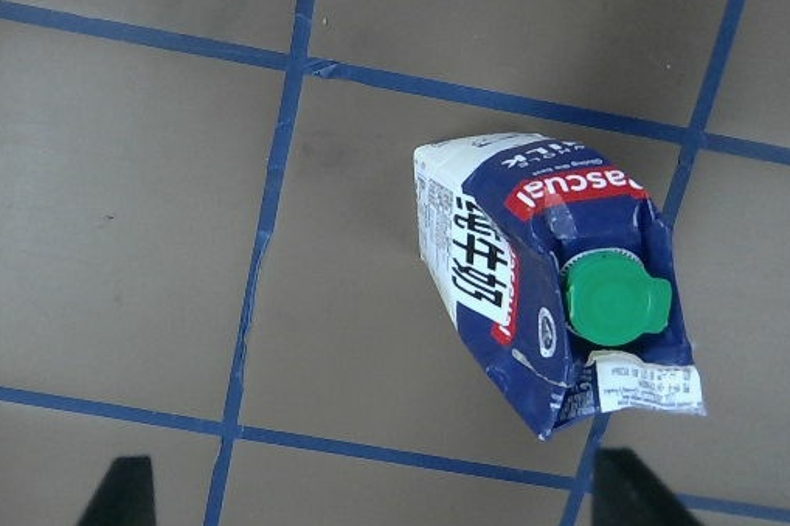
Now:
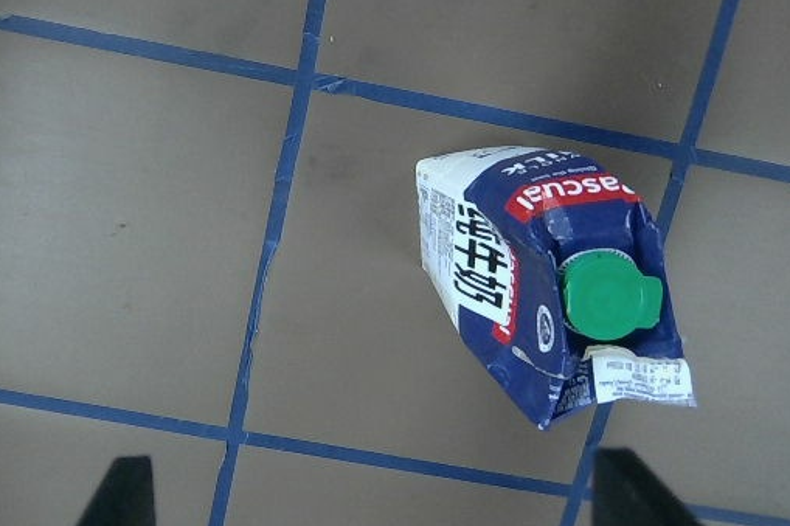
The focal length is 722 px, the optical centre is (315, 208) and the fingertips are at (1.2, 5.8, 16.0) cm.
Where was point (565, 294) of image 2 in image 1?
[568, 297]
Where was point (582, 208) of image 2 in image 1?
[587, 205]
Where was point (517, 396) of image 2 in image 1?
[517, 402]
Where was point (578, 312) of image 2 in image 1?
[581, 316]
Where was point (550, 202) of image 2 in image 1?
[552, 198]
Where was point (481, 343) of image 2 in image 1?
[481, 343]
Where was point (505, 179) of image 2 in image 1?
[505, 172]
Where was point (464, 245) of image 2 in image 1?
[463, 240]
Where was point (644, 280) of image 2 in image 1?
[652, 282]
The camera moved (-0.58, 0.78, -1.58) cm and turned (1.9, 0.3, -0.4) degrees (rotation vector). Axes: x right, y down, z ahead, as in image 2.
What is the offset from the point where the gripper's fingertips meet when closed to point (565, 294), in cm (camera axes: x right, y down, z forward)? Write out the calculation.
In image 1: (568, 297)
Lens distortion: small
With the camera's turn undone = (568, 297) rotated by (-1.9, -0.3, 0.4) degrees = (564, 323)
Disparity in y = 323 - 294 = 29 px
Pixels from centre = 323 - 208 = 115 px
Depth = (focal length * move down - pixels from centre * move ahead) / disparity = (722 * 0.78 - 115 * (-1.58)) / 29 = (563.16 - (-181.7)) / 29 = 744.86 / 29 = 25.7 cm
Right of the camera = (x - centre x) * depth / focal length = (565 - 315) * 25.7 / 722 = 8.9 cm
Down from the camera = (y - centre y) * depth / focal length = (294 - 208) * 25.7 / 722 = 3.1 cm
Offset = (right, down, depth) - fingertips = (8.9, 3.1, 25.7) - (1.2, 5.8, 16.0) = (7.7, -2.7, 9.7) cm
Would closing now pinch that exact spot? no
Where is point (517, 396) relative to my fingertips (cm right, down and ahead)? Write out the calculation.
In image 1: (517, 402)
Lens distortion: small
With the camera's turn undone = (517, 402) rotated by (-1.9, -0.3, 0.4) degrees = (513, 429)
Disparity in y = 429 - 396 = 33 px
Pixels from centre = 429 - 208 = 221 px
Depth = (focal length * move down - pixels from centre * move ahead) / disparity = (722 * 0.78 - 221 * (-1.58)) / 33 = (563.16 - (-349.18)) / 33 = 912.34 / 33 = 27.6 cm
Right of the camera = (x - centre x) * depth / focal length = (517 - 315) * 27.6 / 722 = 7.7 cm
Down from the camera = (y - centre y) * depth / focal length = (396 - 208) * 27.6 / 722 = 7.2 cm
Offset = (right, down, depth) - fingertips = (7.7, 7.2, 27.6) - (1.2, 5.8, 16.0) = (6.5, 1.4, 11.6) cm
Would closing now pinch that exact spot? no
